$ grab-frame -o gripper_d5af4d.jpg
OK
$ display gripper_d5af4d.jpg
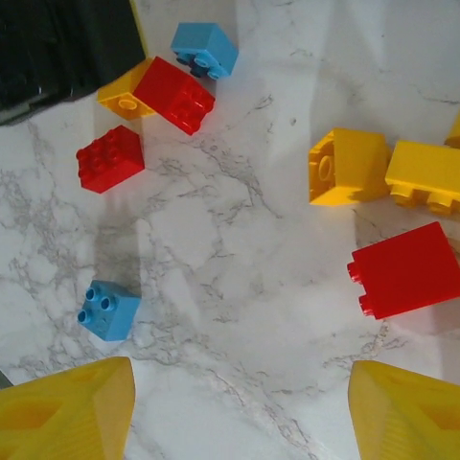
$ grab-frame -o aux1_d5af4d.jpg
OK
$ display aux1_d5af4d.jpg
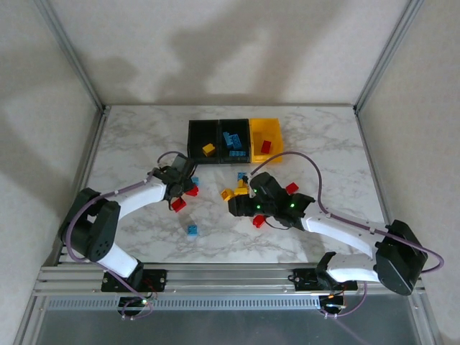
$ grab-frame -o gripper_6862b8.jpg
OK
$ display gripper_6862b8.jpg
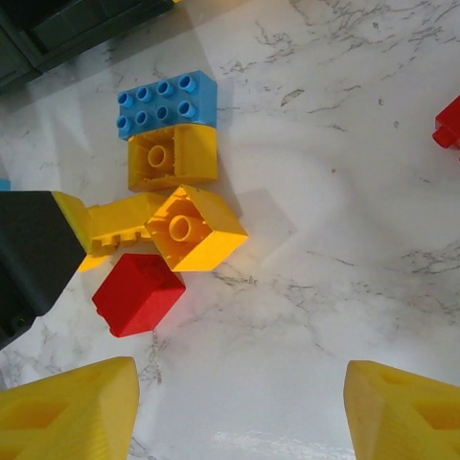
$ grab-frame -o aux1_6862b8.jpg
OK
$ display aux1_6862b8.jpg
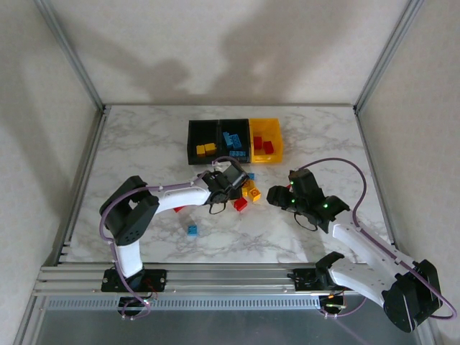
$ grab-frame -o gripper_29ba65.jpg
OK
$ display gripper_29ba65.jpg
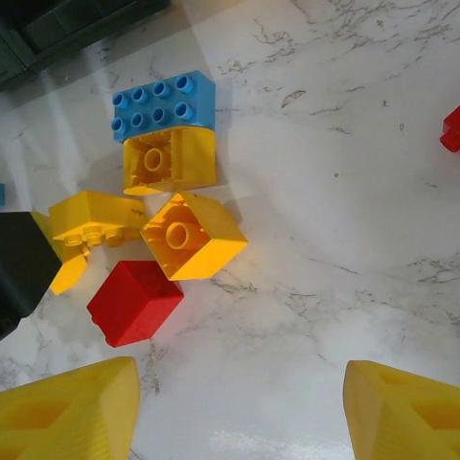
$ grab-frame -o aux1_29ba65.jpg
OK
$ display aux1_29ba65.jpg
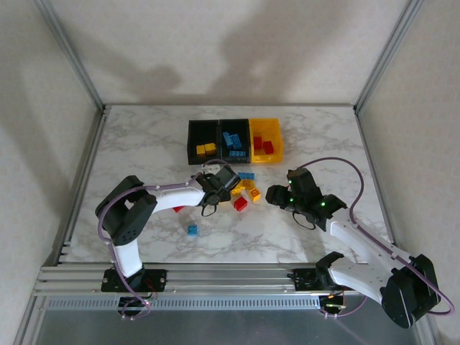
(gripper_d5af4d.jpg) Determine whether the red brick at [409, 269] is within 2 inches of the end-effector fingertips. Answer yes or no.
no
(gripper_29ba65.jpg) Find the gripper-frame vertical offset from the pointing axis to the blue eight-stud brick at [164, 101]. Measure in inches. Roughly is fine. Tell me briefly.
Looks like 2 inches up.
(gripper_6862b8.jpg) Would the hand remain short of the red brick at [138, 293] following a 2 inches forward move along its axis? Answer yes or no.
yes
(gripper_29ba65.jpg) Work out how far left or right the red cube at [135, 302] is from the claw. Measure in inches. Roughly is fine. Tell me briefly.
2 inches left, roughly.
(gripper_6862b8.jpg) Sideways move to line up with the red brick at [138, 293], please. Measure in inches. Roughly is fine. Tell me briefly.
Around 2 inches left.
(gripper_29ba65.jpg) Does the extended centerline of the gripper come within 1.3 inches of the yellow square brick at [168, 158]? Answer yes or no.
no
